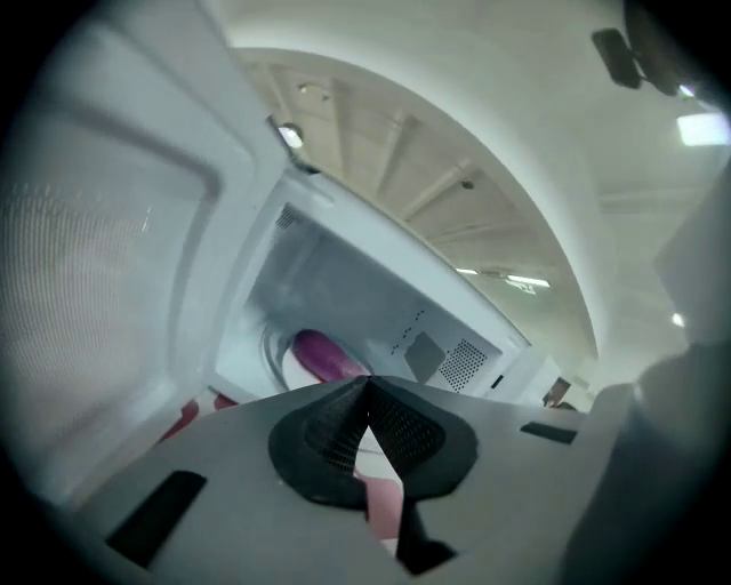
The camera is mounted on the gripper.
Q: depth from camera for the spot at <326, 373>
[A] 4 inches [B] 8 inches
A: [B]
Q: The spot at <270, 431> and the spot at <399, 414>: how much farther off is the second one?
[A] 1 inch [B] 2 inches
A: [A]
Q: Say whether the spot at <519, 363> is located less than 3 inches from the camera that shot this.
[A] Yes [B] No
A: [B]
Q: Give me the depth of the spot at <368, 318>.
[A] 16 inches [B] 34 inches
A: [A]
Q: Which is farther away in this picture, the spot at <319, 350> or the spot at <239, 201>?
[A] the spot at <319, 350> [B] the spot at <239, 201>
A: [A]
